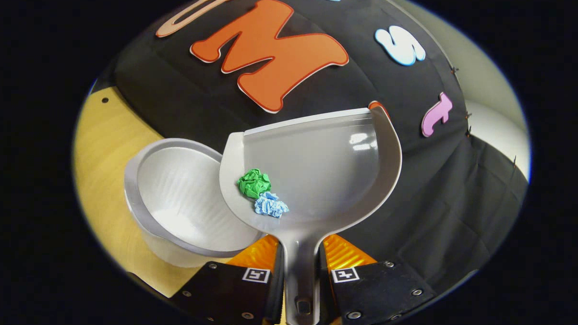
> Along the viewing direction, how far away is the point at (282,201), in centimetres? Format: JSON
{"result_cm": 16.7}
> How far is the point at (380,166) from where the picture was taken, in centimetres? Format: JSON
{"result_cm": 13.8}
> In terms of depth, which comes first from the camera: the point at (253,141) or the point at (335,154)? Format: JSON
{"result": "point at (335,154)"}
> Find the distance between the point at (293,158) and the camera. [centimetres] Format: JSON
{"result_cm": 17.4}
> Guess how far the point at (324,261) is from the lens. [centimetres] Format: JSON
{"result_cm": 7.9}
> Can you tell how far the point at (304,228) is from the camera, in centimetres? Format: JSON
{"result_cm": 13.0}
